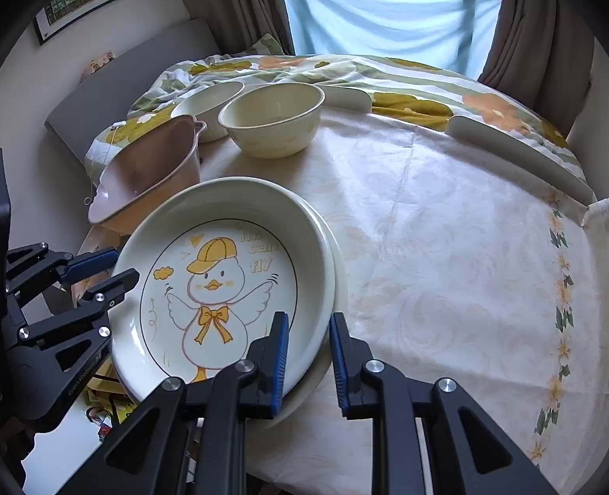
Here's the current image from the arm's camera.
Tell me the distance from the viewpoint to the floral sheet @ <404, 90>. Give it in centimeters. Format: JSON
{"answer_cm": 65.3}
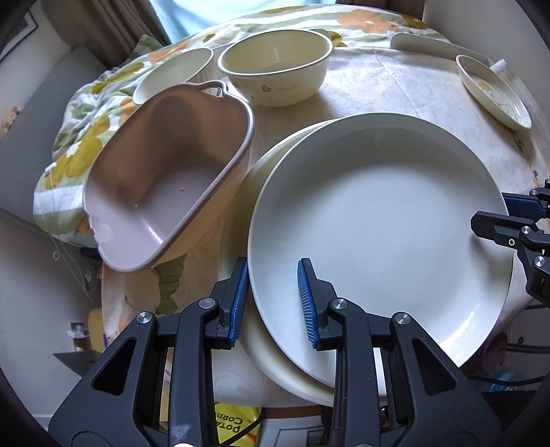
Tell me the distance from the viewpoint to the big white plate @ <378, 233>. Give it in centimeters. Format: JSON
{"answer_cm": 12.6}
